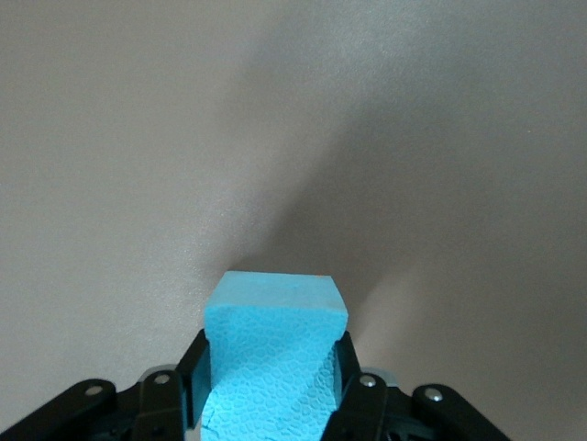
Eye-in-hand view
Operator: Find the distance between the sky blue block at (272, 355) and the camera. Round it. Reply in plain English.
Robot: The camera is separated from the sky blue block at (272, 355) by 0.15 m.
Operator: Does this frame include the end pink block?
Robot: no
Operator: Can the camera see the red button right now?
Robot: no
